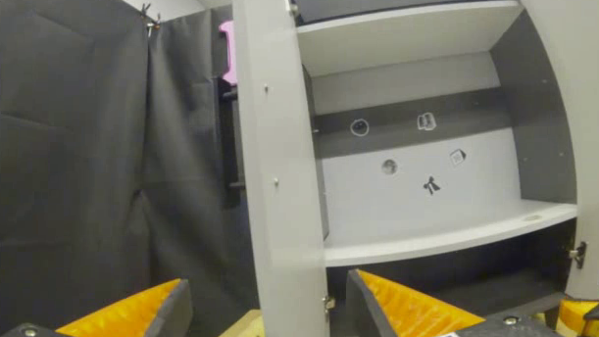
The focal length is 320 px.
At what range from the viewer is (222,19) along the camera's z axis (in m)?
1.226

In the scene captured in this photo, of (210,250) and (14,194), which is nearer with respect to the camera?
(14,194)

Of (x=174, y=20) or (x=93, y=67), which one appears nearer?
(x=93, y=67)

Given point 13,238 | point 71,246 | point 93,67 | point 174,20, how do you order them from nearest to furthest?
point 13,238
point 71,246
point 93,67
point 174,20

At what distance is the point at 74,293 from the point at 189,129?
0.852m

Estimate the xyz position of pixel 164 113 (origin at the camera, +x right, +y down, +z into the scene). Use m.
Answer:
(-0.566, -0.252, 1.208)

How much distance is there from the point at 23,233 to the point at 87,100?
63.2 centimetres

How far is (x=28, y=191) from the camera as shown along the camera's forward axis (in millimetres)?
692

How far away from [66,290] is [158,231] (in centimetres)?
49.7

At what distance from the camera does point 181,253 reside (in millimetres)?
1170

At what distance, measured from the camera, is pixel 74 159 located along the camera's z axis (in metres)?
0.897

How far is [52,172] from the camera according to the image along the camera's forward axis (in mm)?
795

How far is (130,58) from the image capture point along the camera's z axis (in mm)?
1241

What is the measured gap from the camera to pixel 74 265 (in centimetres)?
81.1

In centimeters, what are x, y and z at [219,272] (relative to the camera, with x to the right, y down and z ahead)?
(-30.3, 48.0, 116.1)

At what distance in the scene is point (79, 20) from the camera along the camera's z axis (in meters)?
0.926

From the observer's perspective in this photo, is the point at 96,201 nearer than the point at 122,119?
Yes

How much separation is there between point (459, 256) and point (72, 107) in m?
1.318

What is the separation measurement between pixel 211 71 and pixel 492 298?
1.296m

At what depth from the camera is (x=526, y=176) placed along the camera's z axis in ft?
1.711

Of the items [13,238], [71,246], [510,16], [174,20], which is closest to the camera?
[510,16]

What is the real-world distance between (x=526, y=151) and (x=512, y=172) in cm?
11.5

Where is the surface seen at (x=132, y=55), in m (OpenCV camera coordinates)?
(-0.793, -0.594, 1.251)
